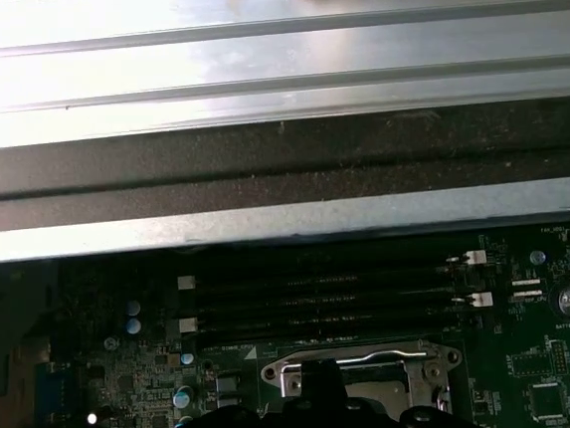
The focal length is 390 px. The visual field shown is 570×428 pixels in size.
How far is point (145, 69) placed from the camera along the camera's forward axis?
0.261 m

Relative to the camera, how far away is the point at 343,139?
2.49 inches

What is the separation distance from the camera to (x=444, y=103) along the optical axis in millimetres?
248

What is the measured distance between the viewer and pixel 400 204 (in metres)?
0.063

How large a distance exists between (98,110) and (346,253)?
184 millimetres

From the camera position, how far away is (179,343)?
210mm

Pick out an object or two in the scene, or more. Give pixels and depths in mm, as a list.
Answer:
- cover (378, 391): 194 mm

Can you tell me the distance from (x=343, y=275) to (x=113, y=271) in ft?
0.414

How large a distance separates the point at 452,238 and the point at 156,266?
0.535 feet

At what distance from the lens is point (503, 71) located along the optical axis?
0.816 ft

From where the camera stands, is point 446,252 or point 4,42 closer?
point 446,252

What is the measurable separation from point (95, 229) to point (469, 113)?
0.208 ft

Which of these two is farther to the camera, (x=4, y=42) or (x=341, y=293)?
(x=4, y=42)

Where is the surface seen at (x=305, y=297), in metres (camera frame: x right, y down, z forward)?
(0.011, 0.045, 0.210)

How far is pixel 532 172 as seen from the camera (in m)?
0.063

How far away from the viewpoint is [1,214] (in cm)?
6.5

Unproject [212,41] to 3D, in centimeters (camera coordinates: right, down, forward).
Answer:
(-4.8, -11.3, 26.1)

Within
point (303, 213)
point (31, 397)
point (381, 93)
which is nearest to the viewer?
point (303, 213)
